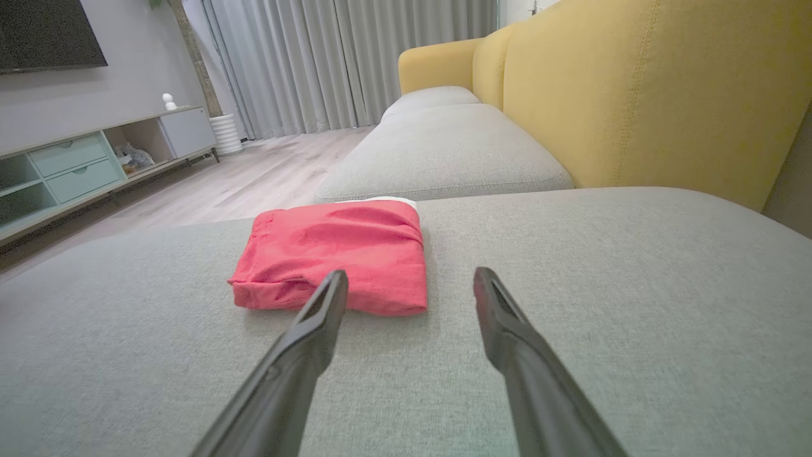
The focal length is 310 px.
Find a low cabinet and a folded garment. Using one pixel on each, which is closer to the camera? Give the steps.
Low cabinet: pixel (77, 165), depth ≈ 168.6 cm
Folded garment: pixel (336, 253), depth ≈ 25.6 cm
Compare the depths: 25.6 < 168.6
Answer: folded garment
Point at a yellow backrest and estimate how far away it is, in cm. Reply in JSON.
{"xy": [634, 89], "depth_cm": 47.8}
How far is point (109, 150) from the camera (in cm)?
186.0
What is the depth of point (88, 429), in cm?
19.6
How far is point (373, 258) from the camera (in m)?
0.247
